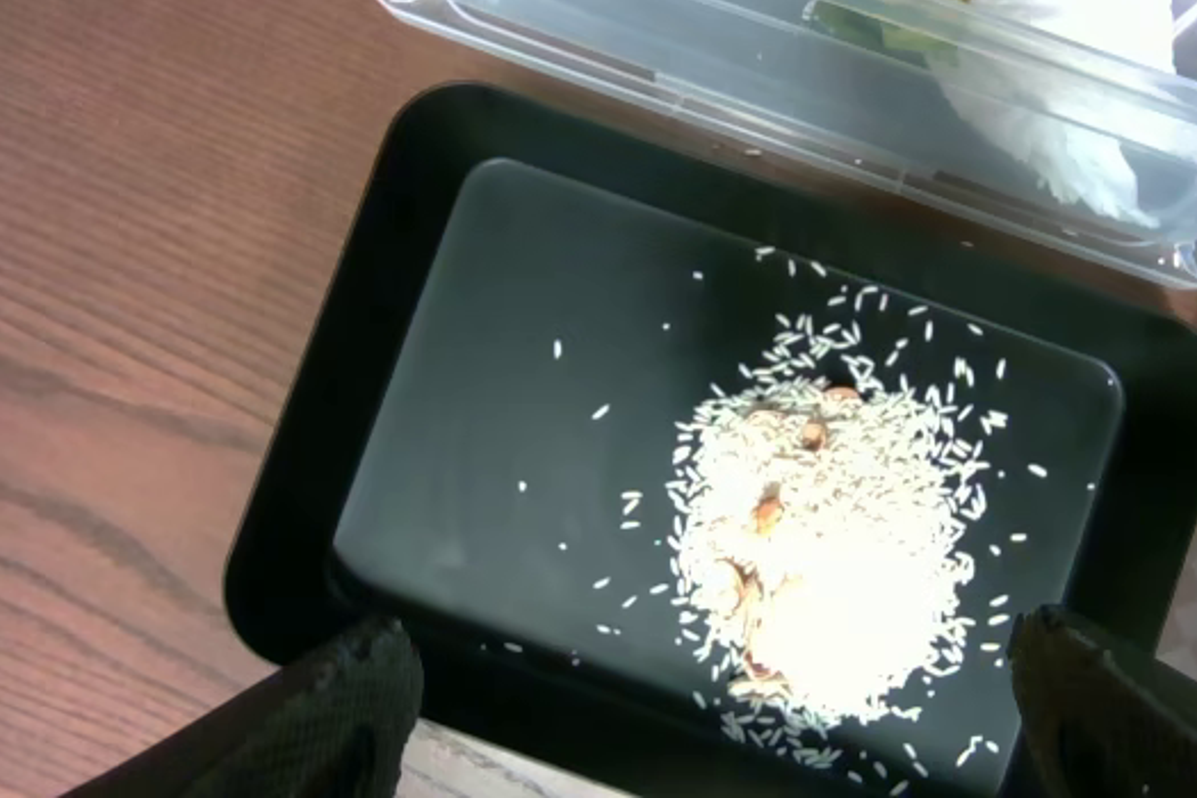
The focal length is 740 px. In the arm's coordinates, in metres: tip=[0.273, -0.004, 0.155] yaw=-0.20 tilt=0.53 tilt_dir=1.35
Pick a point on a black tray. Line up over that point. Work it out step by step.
Black tray: pixel (593, 215)
Going straight down, the gripper lands at: (696, 522)
Gap right in the picture: about -0.038 m
Gap up in the picture: about 0.107 m
Picture right, in the arm's axes = (cos(yaw), sin(yaw)) = (cos(-0.20), sin(-0.20)) = (0.980, -0.199)
Picture up, in the arm's axes = (-sin(yaw), cos(yaw)) = (0.199, 0.980)
Move = gap right * picture right + gap up * picture up = -0.038 * (0.980, -0.199) + 0.107 * (0.199, 0.980) = (-0.016, 0.112) m
New position = tip + move = (0.273, -0.004) + (-0.016, 0.112) = (0.257, 0.108) m
Length of the move = sqrt((-0.016)^2 + 0.112^2) = 0.113 m
Lined up before the move (within 0.02 m)? 0.113 >= 0.02, so no
